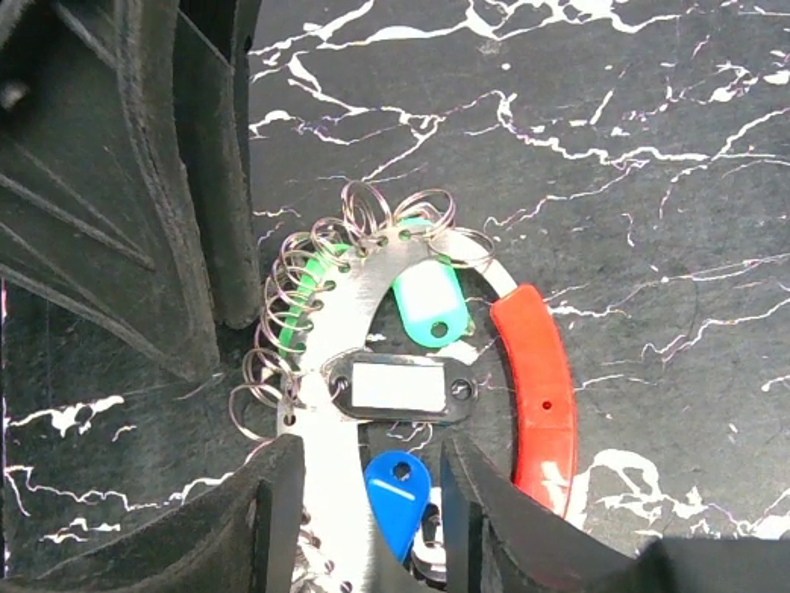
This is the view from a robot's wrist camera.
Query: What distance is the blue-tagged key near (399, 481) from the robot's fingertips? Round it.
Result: 2 in
